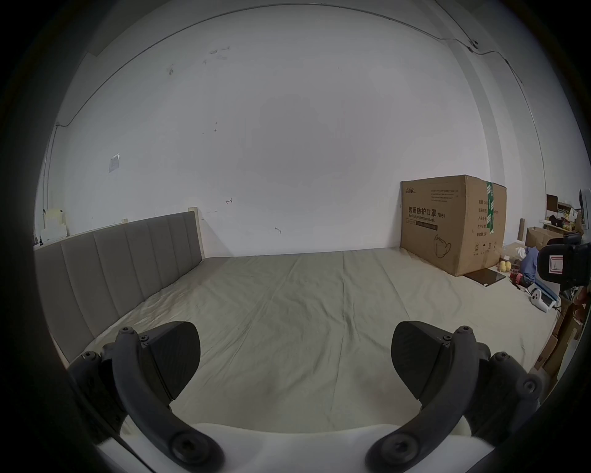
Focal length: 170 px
How much distance separates the camera from the surface at x=432, y=343?
Answer: 2.0 in
Is the surface at x=282, y=119 less than 18 in away from where the picture was taken? (yes/no)
Answer: no
For this image, determine the depth of the surface at x=250, y=339.
Answer: 16.4 in
Using depth, how far is the surface at x=432, y=343 from the surface at x=250, y=216?
Answer: 46.5 in
how far away is the surface at x=191, y=186 from the surface at x=282, y=119
Answer: 31.7 in
Depth of the surface at x=250, y=216 from the viewer?
Answer: 45.5 in
